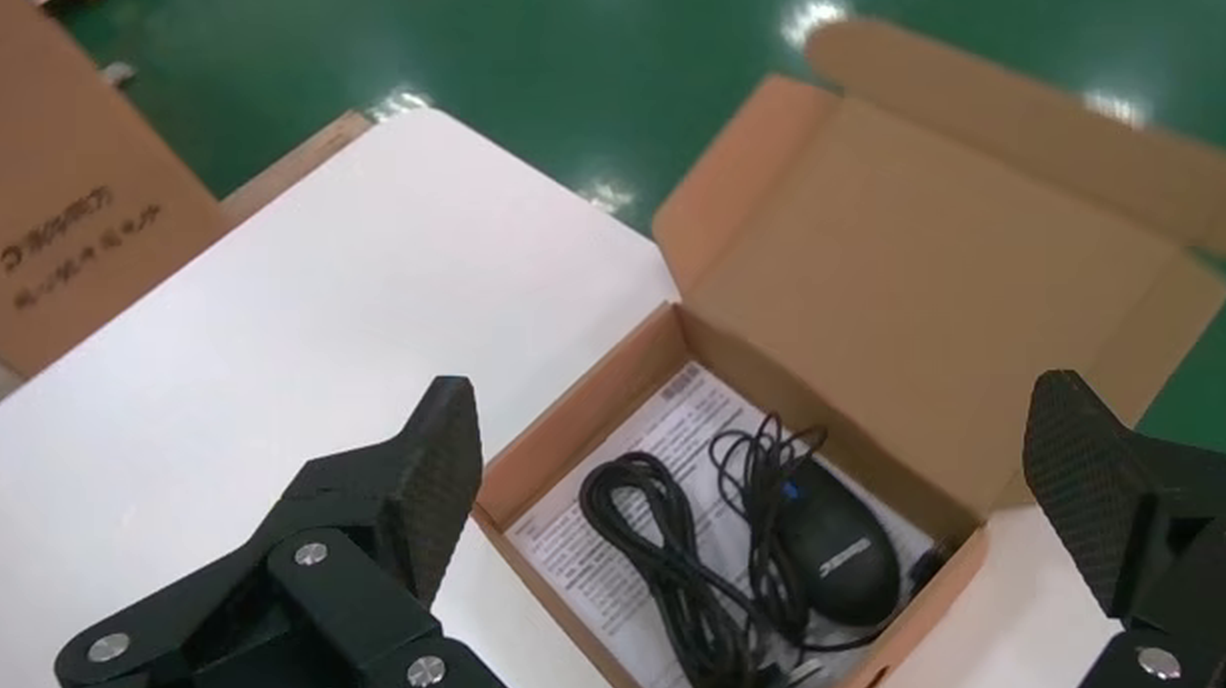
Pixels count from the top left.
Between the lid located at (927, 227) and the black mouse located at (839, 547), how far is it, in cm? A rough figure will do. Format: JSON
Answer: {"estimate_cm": 19}
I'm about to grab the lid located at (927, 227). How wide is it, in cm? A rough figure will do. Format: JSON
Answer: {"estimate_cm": 28}
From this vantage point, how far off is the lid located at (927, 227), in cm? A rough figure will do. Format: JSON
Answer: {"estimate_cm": 50}
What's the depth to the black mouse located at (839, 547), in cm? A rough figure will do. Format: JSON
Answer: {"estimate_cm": 46}
